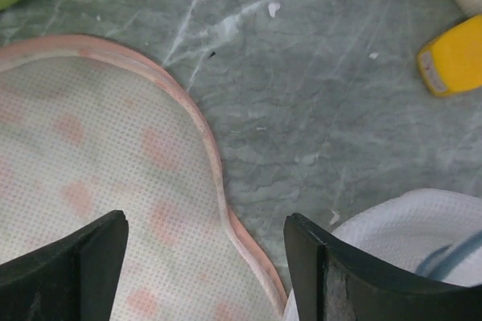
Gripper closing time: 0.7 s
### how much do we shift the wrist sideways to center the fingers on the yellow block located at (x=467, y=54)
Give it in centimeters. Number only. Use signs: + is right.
+16.8

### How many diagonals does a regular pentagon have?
A regular pentagon has five diagonals.

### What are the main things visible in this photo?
Patterned fabric, white item, yellow object, gripper fingers, grey surface

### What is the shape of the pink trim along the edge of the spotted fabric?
It is a long, narrow, curving strip.

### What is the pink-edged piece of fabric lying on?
A grey surface

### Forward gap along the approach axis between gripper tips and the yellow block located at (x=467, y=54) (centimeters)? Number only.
12.6

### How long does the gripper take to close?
The gripper takes 0.7 s to close.

